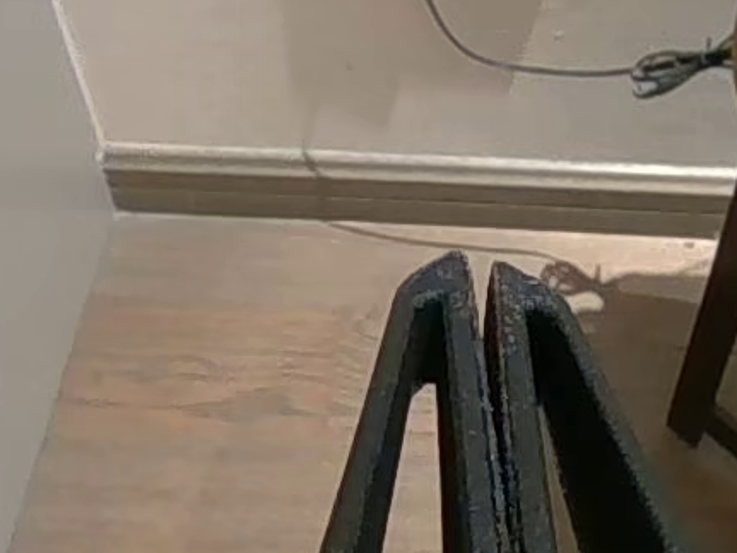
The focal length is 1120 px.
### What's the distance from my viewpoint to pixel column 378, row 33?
Depth: 0.876 meters.

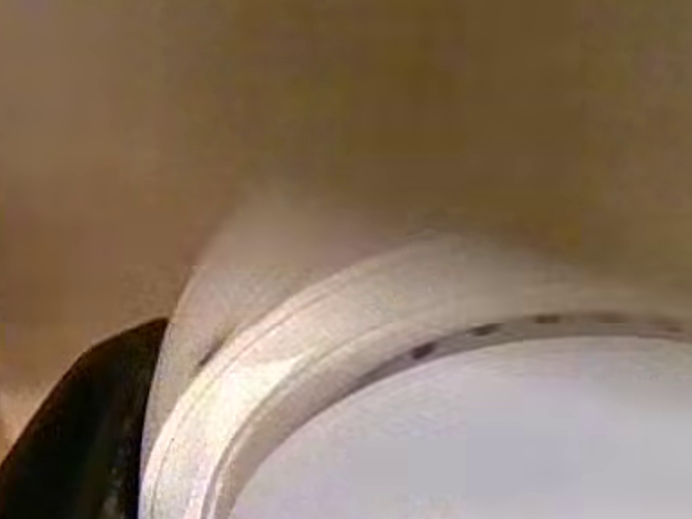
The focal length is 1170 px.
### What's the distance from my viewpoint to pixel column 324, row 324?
Depth: 0.093 meters.

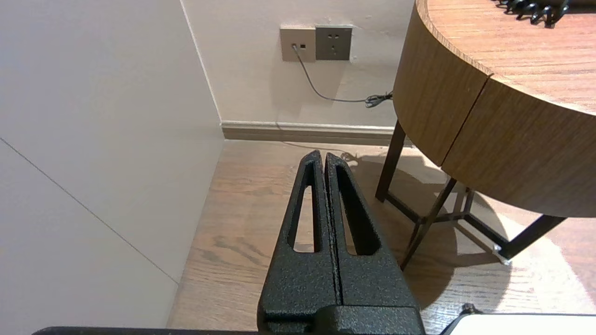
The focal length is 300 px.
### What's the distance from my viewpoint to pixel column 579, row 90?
Depth: 0.282 meters.

